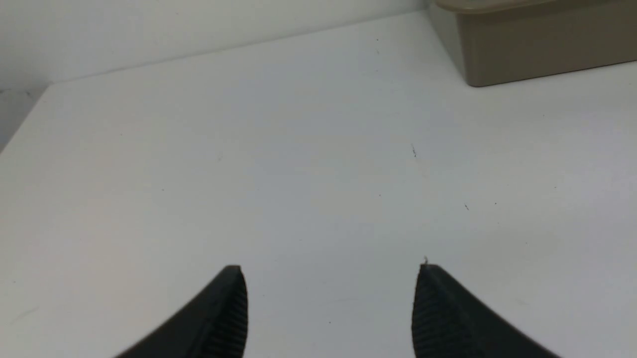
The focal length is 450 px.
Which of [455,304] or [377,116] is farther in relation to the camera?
[377,116]

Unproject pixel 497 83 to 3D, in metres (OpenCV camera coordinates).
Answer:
(0.158, -0.091, 0.404)

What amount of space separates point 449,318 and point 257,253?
0.737 ft

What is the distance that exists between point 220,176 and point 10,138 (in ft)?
0.886

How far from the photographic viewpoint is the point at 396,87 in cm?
42.9

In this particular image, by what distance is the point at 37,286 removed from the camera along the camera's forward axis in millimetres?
311

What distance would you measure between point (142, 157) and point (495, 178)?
0.297m

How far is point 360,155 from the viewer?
1.190ft

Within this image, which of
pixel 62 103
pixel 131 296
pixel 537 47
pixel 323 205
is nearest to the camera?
pixel 131 296

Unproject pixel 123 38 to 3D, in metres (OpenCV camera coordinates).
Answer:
(-0.230, -0.171, 0.527)

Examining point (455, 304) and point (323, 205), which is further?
point (323, 205)

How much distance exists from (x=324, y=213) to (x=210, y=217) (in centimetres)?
8.6

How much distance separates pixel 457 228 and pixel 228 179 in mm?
182

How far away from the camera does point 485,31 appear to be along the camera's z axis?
0.352 metres

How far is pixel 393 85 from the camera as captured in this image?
0.433 m

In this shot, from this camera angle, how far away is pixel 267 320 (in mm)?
266

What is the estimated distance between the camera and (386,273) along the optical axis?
27.8 centimetres

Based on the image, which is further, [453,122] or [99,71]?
[99,71]

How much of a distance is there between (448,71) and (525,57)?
0.244 ft

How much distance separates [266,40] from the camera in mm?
552

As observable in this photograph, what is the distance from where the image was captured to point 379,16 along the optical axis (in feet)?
1.807

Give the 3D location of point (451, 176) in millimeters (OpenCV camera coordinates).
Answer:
(97, -6, 331)

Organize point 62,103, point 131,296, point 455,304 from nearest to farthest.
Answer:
point 455,304
point 131,296
point 62,103
